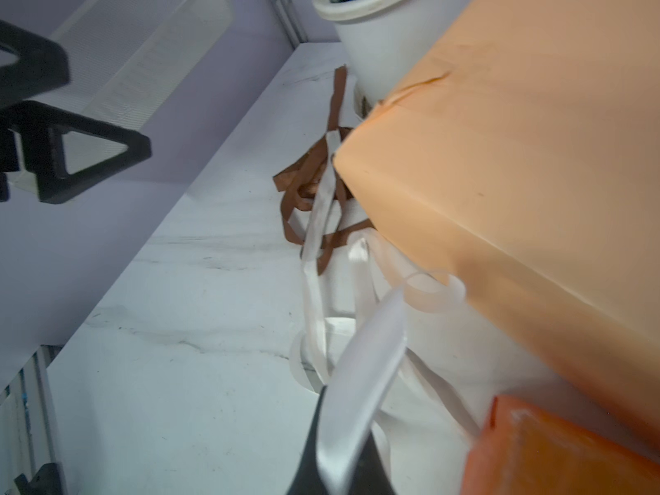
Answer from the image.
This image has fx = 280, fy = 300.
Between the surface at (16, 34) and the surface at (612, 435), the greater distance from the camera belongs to the surface at (612, 435).
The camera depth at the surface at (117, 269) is 508 mm.
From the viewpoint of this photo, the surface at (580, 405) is 180 mm away.
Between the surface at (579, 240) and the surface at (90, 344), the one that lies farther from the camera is the surface at (90, 344).
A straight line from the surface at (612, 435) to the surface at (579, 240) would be 148 mm long.
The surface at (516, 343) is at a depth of 208 mm.
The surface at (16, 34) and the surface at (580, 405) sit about 345 mm from each other.
